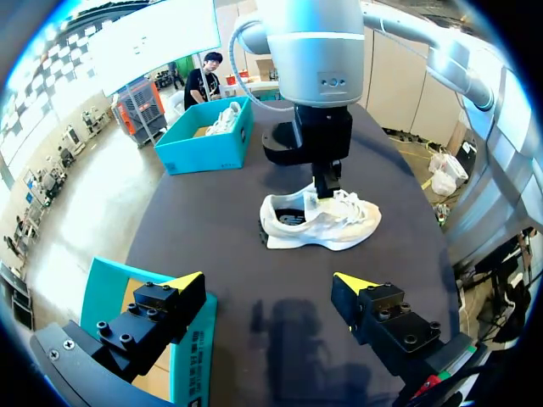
From the lens, the shoe located at (321,224) is about three hundred thirty-two millimetres away.
The distance between the lens and the point at (370,81) is one thousand five hundred seventeen millimetres.
Of the two, the point at (333,182) and the point at (137,147), the farther is the point at (137,147).
From where the picture was taken, the point at (132,194) is about one thousand eight hundred forty-two millimetres away.
The vector from the point at (137,147) to the shoe located at (321,224) has a length of three thousand seven hundred thirteen millimetres.
Judging by eye, the point at (242,360) is two hundred fifty-six millimetres from the camera.
Between the point at (240,145) and the point at (384,221), the one more in the foreground is the point at (384,221).
